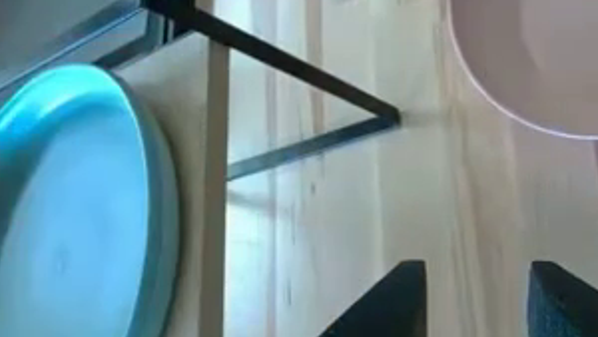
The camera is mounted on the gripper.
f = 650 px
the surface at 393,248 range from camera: 14.9 in.
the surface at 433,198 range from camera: 14.5 in.
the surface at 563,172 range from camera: 12.4 in.
